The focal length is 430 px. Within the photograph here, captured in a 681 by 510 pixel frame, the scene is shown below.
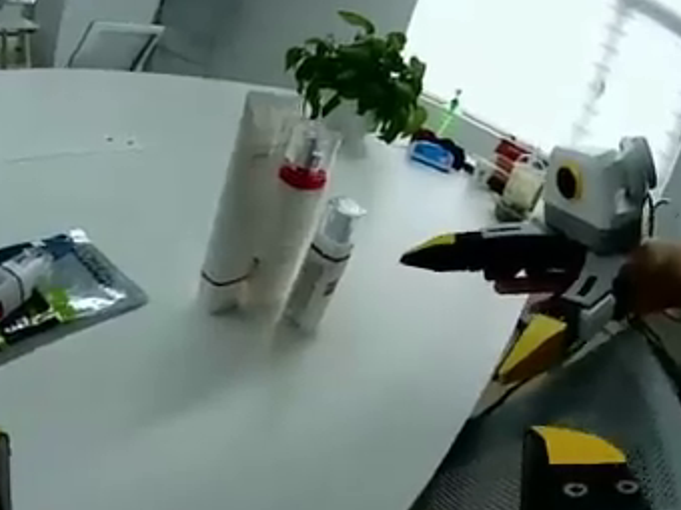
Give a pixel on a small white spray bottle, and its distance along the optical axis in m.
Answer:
[323,263], 0.334 m

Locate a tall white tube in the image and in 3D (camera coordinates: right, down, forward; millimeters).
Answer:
(247, 201), at (-68, -40, 303)

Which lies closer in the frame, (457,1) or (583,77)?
(583,77)

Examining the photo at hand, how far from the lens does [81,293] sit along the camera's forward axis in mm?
292

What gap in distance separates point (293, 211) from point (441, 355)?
0.22 metres

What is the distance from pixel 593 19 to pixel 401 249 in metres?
2.23

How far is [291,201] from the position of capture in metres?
0.34

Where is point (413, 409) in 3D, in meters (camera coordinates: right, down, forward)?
(0.066, 0.131, 0.344)

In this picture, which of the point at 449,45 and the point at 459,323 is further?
the point at 449,45

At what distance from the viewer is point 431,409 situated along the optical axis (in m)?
0.35

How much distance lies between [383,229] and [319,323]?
30.0 centimetres

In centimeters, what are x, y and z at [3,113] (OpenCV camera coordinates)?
(-56.6, -24.8, 52.1)

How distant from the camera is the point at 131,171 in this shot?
509 millimetres

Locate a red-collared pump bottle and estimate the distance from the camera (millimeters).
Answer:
[295,233], 357 millimeters

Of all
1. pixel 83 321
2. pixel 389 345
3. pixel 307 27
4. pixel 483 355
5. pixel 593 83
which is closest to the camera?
pixel 83 321

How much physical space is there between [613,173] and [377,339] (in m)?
0.27

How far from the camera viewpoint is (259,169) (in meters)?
0.29

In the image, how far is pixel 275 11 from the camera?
8.896 ft

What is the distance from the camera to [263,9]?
2.75m

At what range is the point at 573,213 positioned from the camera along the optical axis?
270 mm
